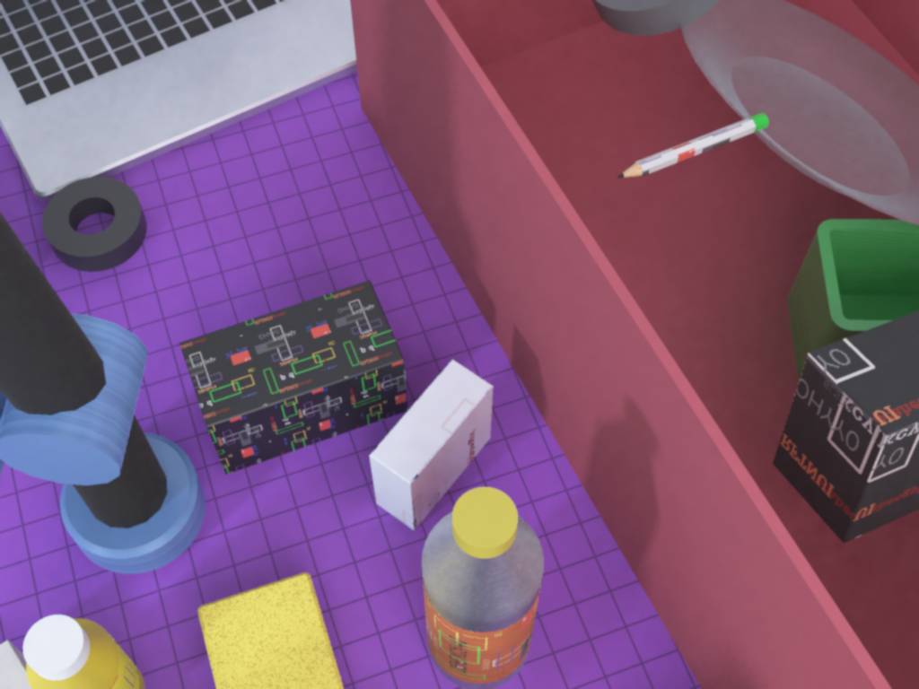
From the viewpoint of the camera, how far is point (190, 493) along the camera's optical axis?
2.421ft

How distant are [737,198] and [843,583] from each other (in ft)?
0.944

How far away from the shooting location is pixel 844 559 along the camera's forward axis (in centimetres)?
75.1

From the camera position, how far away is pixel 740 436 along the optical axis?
791 mm

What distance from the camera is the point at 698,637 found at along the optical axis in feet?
2.238

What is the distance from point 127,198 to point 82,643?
1.158ft

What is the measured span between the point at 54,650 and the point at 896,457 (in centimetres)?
43.7

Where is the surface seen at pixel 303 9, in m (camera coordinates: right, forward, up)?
(-0.122, 0.963, 0.262)

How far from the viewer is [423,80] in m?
0.748

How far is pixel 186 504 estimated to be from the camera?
0.734 m

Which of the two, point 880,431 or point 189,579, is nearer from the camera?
point 880,431

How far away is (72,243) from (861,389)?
0.526m

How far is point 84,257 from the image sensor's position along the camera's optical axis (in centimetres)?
84.0

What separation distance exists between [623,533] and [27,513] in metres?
0.368

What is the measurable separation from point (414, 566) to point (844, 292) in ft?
1.137

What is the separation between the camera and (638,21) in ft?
2.563

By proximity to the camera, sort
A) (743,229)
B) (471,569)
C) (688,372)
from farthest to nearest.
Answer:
1. (743,229)
2. (688,372)
3. (471,569)

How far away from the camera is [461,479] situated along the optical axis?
0.780 m

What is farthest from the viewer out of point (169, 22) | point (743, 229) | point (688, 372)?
point (169, 22)

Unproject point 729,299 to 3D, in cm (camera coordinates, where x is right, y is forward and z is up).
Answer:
(18.4, 84.2, 3.1)

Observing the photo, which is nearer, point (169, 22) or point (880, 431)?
point (880, 431)

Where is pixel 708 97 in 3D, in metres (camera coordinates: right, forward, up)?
(0.188, 0.931, 0.187)

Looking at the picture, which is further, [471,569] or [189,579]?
[189,579]
